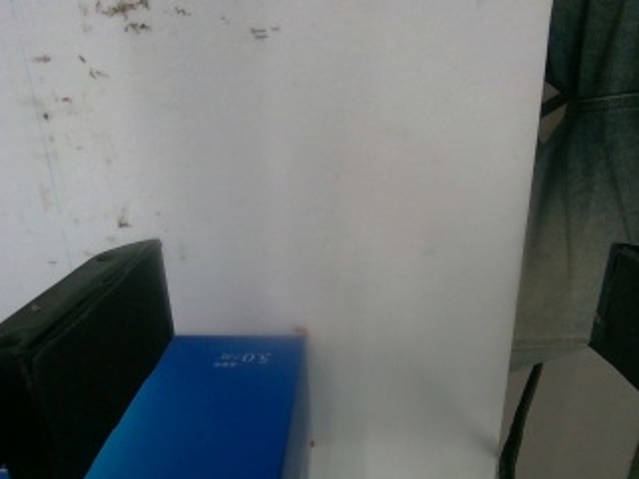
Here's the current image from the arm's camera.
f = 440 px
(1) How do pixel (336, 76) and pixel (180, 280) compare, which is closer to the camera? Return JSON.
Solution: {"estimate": "pixel (336, 76)"}
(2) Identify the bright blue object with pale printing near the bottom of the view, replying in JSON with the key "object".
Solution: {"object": "box"}
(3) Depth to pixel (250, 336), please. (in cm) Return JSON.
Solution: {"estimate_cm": 30.0}
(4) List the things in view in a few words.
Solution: Blue box, black gripper fingers, white marked surface, dark fabric
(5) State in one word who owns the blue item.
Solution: Unknown
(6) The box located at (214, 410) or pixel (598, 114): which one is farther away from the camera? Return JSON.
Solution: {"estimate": "pixel (598, 114)"}
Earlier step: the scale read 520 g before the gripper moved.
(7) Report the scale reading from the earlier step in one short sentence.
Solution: The scale read 520 g.
